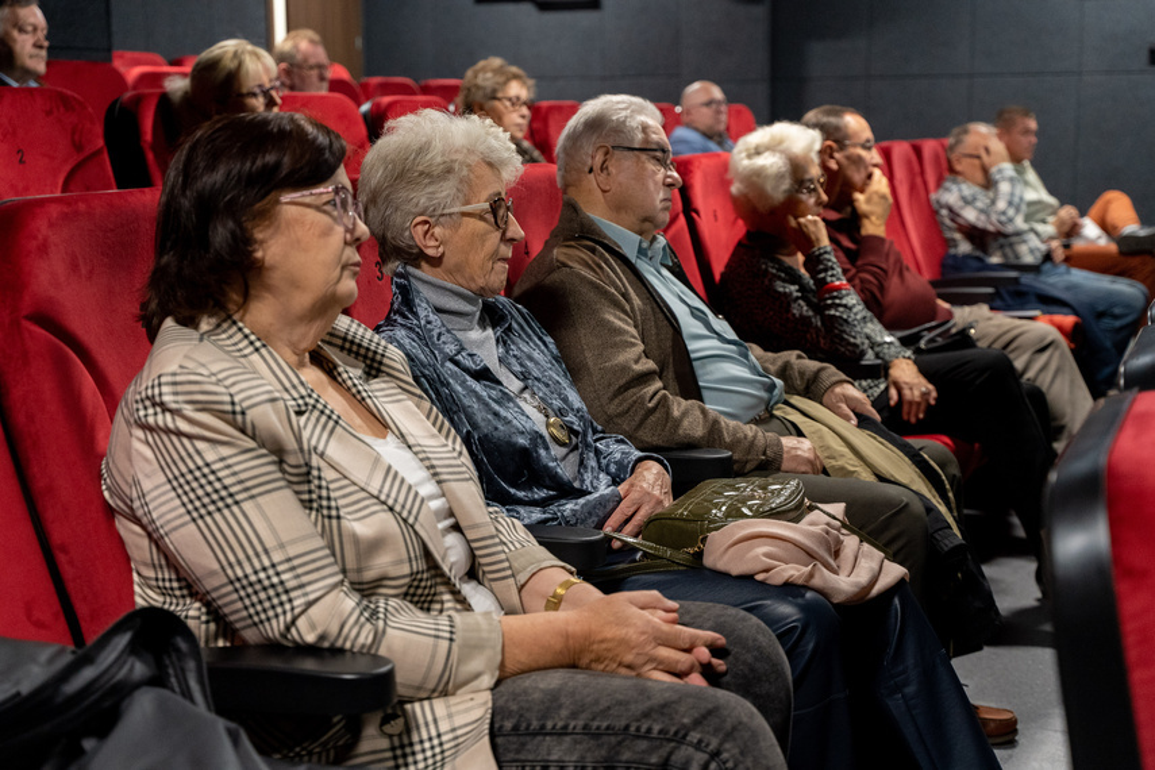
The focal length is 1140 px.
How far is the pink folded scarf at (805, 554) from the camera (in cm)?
159.7
